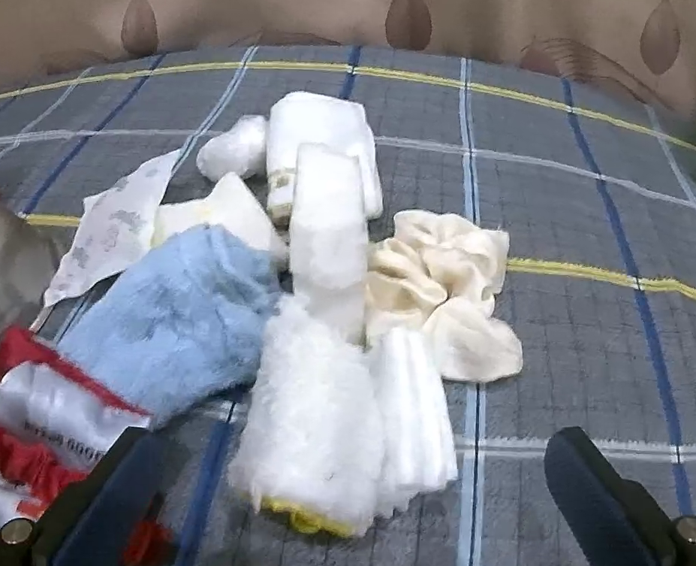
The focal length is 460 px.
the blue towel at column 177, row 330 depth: 0.180 metres
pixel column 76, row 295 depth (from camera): 0.228 metres
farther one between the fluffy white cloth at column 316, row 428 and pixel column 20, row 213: pixel column 20, row 213
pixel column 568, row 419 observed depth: 0.183 metres
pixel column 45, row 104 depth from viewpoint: 0.403 metres
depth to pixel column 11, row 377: 0.143 metres
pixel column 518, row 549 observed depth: 0.146 metres
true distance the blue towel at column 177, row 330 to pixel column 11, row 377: 0.074 metres
